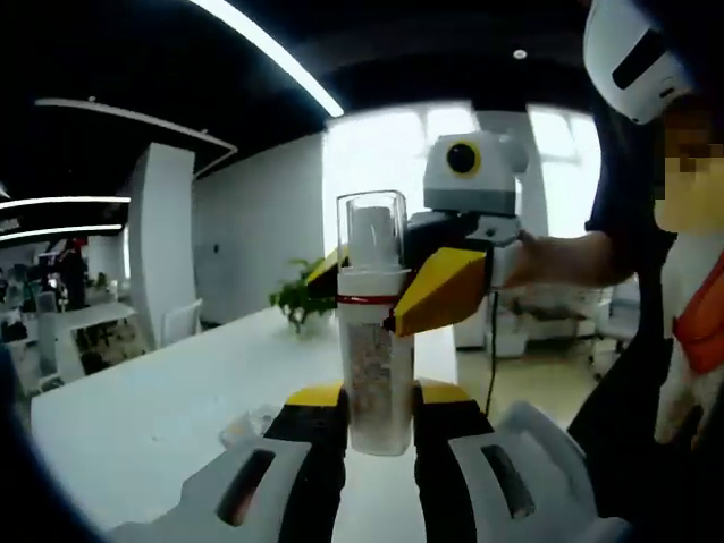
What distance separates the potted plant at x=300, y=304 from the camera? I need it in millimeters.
1007mm

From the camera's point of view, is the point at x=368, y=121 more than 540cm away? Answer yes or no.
no

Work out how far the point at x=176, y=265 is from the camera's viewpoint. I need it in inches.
88.9in

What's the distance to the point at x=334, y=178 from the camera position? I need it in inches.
101.3in

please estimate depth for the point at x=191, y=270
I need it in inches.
98.1in

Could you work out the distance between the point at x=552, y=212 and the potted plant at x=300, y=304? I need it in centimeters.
250.4cm

